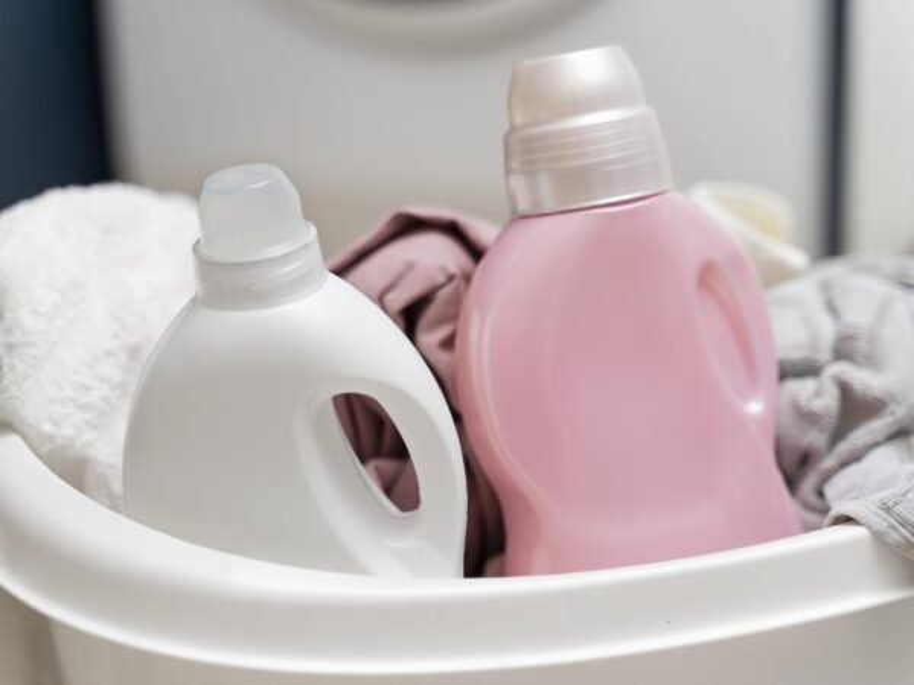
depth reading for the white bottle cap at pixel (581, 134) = 78 cm
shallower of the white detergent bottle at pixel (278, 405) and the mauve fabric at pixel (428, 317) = The white detergent bottle
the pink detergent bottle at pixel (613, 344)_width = 15 cm
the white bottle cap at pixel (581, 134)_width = 8 cm
